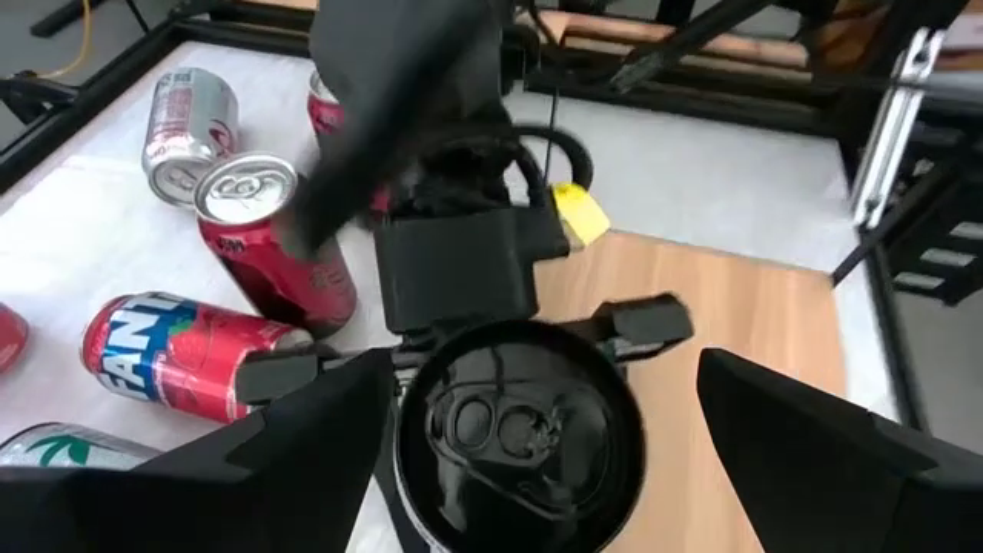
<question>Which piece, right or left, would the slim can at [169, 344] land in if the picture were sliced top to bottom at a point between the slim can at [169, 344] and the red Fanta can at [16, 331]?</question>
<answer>right</answer>
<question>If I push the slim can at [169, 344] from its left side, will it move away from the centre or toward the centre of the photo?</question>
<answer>toward the centre</answer>
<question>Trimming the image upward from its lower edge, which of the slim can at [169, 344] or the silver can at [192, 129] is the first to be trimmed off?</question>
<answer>the slim can</answer>
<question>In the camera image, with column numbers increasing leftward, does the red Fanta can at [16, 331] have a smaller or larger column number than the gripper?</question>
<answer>larger</answer>
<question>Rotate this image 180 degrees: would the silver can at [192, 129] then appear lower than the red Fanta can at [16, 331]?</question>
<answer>yes</answer>
